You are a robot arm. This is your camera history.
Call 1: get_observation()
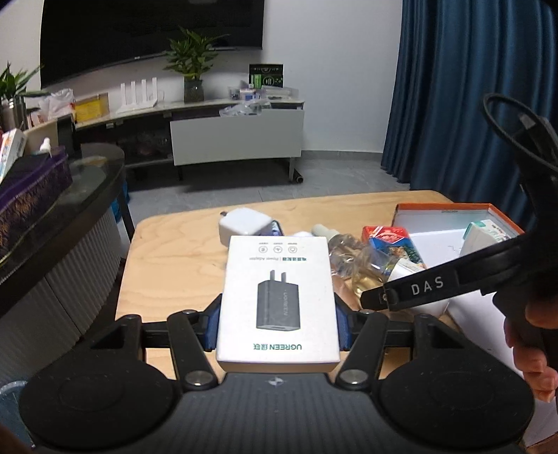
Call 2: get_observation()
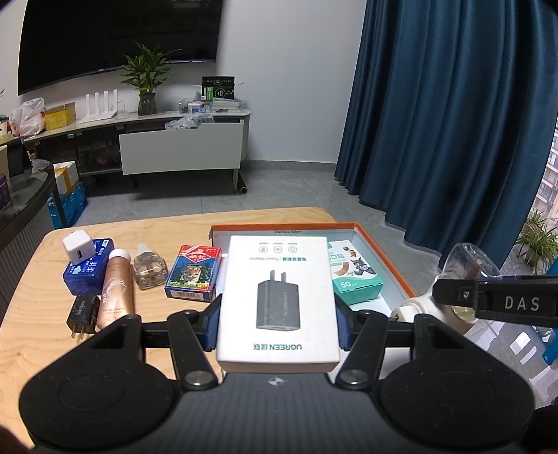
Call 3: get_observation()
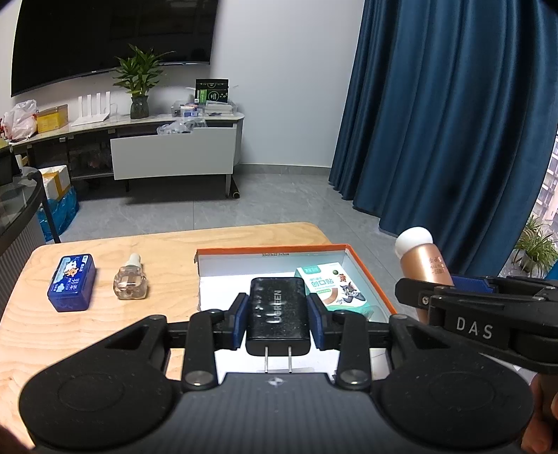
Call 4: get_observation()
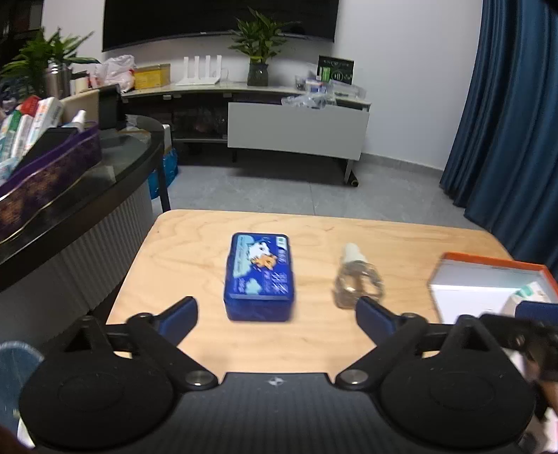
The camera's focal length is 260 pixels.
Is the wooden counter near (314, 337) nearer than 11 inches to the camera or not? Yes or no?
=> Yes.
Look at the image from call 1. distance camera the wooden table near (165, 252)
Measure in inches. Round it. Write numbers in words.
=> Eleven inches.
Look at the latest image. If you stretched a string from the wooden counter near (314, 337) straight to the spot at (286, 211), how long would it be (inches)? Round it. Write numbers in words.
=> Thirty-four inches.
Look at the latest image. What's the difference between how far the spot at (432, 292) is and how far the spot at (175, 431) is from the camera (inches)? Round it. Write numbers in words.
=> Nine inches.
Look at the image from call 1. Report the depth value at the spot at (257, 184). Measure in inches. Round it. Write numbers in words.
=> Fifty-three inches.
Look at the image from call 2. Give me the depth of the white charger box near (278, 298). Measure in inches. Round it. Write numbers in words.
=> Four inches.
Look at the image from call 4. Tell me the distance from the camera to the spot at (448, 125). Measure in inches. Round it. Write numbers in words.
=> Fifty-three inches.
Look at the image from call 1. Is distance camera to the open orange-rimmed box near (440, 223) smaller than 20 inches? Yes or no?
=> Yes.
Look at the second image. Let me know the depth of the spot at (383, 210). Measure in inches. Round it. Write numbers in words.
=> Fifty-eight inches.
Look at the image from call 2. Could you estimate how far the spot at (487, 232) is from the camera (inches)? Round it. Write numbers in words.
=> Twenty-nine inches.
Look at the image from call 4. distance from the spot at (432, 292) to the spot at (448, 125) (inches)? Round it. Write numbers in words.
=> Sixty-three inches.
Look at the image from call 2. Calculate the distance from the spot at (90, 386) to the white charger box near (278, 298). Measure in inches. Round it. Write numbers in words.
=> Three inches.
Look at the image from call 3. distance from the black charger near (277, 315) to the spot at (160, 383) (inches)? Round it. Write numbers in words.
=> Three inches.
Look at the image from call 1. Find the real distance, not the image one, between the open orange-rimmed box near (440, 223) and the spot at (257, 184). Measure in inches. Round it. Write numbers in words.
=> Forty-three inches.
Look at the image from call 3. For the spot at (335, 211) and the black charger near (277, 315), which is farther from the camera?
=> The spot at (335, 211).
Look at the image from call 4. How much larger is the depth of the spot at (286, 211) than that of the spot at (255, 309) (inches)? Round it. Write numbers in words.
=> Thirty-three inches.
